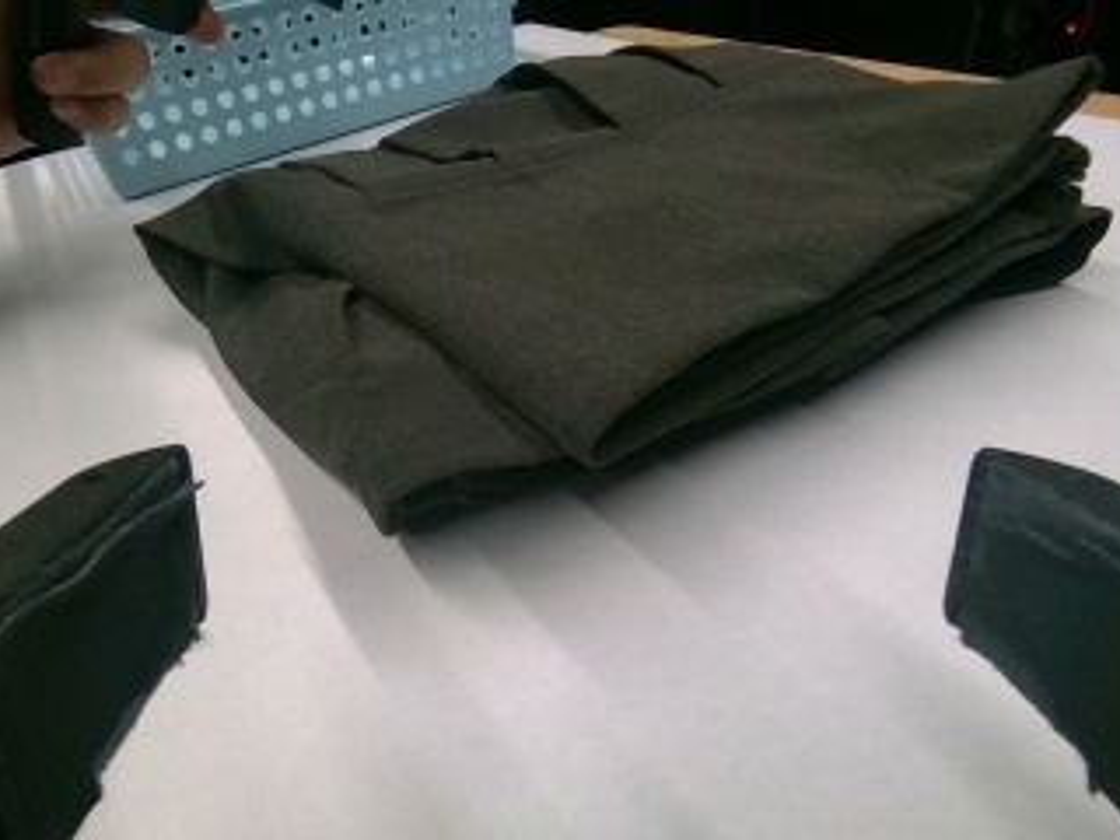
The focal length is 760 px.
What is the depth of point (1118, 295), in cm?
24.0
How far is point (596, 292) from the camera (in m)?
0.188
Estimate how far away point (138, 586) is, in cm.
7.3
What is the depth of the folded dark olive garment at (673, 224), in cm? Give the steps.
Physical span ≈ 26.6 cm
Endpoints: (241, 387), (1096, 65)
Span in the image = sqrt((1096 - 241)^2 + (387 - 65)^2) = 914 px
Distance = focal length * physical span / span in the image = 760 * 26.6 / 914 = 22.1 cm
